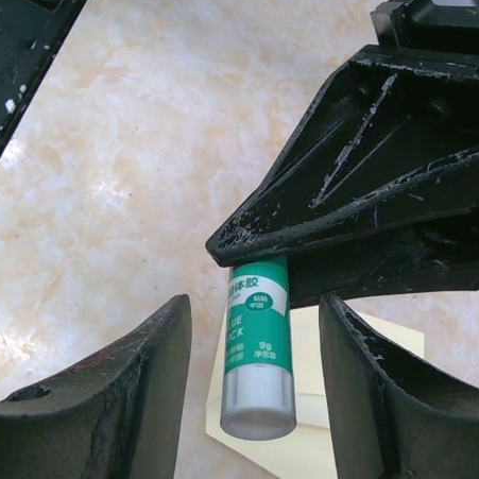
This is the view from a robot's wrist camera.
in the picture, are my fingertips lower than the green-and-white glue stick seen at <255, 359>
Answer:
No
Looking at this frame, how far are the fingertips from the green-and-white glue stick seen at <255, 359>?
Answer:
33 mm
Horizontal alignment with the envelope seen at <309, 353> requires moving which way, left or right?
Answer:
Right
